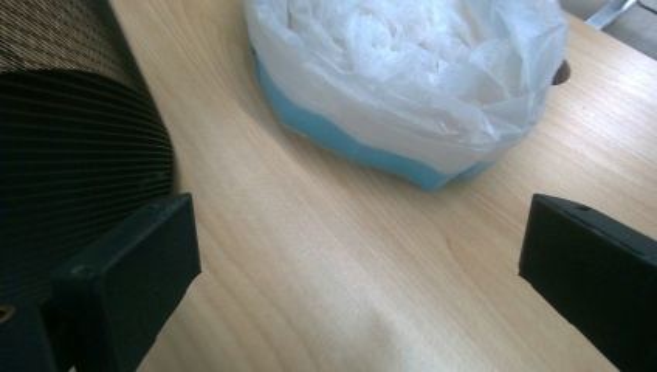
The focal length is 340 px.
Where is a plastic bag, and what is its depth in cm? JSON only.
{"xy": [431, 109], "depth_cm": 16.9}
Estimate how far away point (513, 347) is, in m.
0.17
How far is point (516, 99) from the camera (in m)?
0.19
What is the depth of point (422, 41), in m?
0.24
